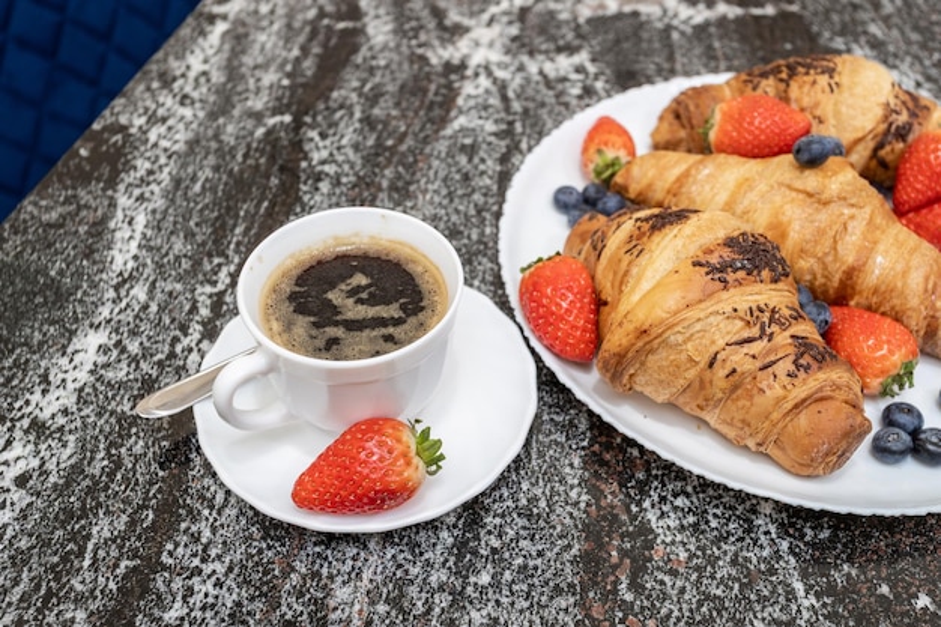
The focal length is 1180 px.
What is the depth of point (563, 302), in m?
0.492
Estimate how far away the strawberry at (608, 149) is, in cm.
59.3
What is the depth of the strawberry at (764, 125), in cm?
56.6
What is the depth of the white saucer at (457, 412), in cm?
45.3
